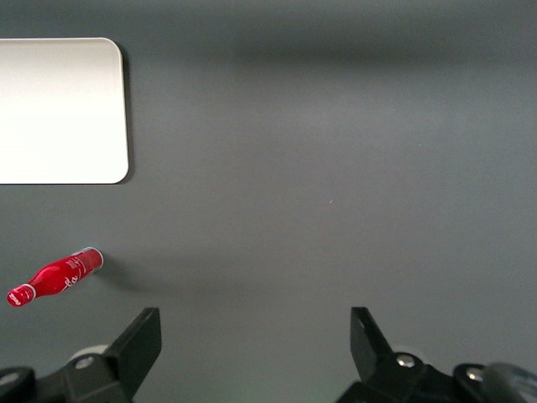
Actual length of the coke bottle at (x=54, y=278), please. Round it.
In the real world, the longest dimension of the coke bottle at (x=54, y=278) is about 18cm.
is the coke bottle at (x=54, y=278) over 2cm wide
Yes.
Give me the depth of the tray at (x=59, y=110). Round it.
Relative to the camera, the tray at (x=59, y=110) sits at a depth of 61cm.
